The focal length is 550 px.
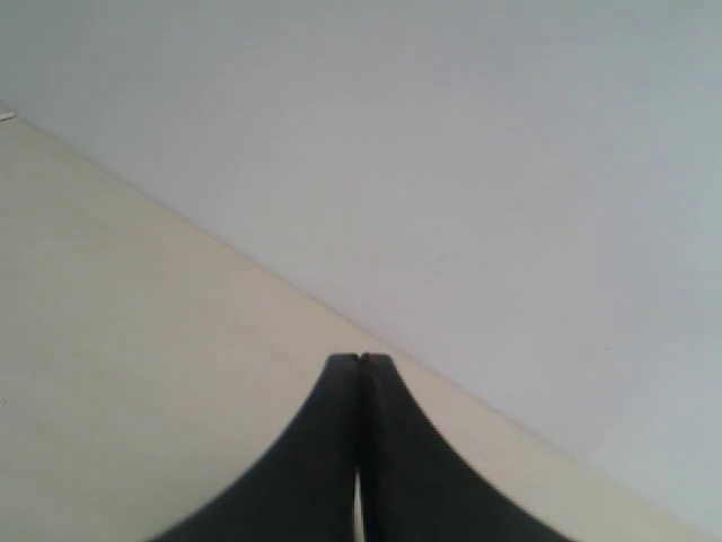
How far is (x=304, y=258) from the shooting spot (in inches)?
25.93

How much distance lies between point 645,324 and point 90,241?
1.953 feet

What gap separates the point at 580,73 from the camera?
0.516 m

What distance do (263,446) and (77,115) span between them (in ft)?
1.362

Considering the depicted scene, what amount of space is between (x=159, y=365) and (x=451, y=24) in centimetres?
39.9

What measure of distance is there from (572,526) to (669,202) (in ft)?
1.234

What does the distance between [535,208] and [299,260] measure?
0.273 meters

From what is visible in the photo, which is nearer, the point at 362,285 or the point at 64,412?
the point at 64,412

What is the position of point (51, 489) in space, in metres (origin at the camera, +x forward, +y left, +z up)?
(0.348, 0.191, -0.151)

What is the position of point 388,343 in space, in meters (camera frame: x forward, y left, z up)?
(0.697, -0.037, -0.123)

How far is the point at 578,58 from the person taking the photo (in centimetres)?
51.0

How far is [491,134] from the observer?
0.555 metres

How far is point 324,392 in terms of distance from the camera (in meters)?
0.096

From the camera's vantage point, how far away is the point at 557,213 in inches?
22.94

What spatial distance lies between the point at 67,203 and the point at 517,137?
45.8cm

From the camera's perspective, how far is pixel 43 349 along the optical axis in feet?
1.383

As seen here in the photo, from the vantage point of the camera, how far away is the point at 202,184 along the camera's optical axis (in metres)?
0.634

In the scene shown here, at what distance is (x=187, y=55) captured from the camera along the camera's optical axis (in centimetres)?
56.7

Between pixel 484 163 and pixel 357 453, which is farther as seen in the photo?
pixel 484 163

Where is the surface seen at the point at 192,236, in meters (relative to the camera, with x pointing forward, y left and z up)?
(0.653, 0.196, 0.011)

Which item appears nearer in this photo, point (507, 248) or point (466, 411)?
point (507, 248)

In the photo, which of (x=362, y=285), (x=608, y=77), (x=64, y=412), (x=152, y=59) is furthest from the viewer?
(x=362, y=285)

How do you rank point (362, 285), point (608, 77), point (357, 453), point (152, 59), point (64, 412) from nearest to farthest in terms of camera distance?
point (357, 453)
point (64, 412)
point (608, 77)
point (152, 59)
point (362, 285)
